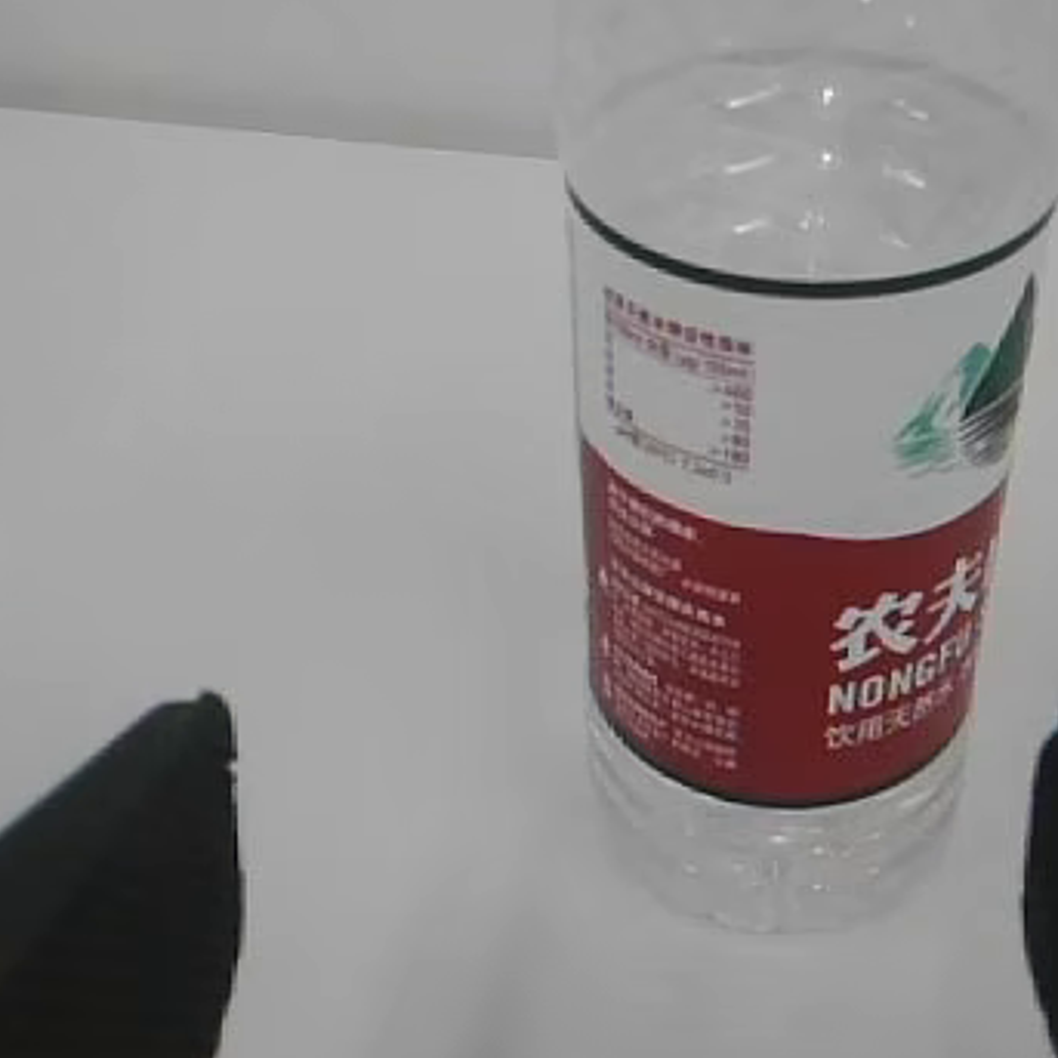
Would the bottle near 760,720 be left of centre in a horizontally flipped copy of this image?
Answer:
yes
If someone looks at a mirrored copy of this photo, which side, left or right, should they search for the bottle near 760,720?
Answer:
left
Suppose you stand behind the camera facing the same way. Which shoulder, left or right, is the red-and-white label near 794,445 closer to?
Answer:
right
